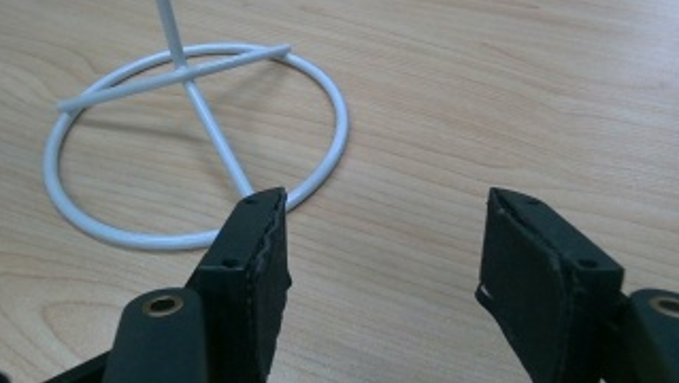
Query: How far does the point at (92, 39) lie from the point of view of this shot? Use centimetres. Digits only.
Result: 27.2
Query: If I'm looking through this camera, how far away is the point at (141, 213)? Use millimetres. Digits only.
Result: 185
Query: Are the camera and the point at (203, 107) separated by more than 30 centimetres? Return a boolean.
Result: False
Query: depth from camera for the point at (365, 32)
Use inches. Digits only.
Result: 10.7
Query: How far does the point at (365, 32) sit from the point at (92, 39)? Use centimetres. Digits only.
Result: 16.0
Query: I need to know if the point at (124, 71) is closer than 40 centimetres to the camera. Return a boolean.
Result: True
